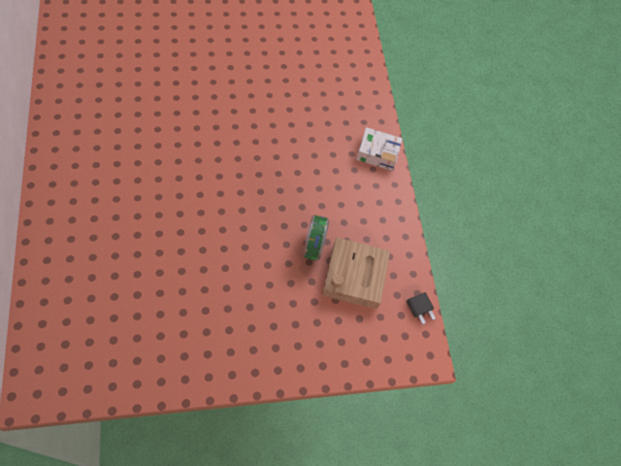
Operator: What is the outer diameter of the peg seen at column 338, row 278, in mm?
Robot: 20
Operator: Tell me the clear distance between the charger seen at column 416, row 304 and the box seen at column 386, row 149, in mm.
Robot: 281
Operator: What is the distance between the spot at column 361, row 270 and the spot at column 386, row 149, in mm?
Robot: 284
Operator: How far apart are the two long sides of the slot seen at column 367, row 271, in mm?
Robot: 18
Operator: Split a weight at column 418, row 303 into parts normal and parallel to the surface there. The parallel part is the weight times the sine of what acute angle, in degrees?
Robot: 1
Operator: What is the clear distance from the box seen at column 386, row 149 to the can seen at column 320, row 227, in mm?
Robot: 184
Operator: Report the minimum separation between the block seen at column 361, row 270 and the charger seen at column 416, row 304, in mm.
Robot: 51
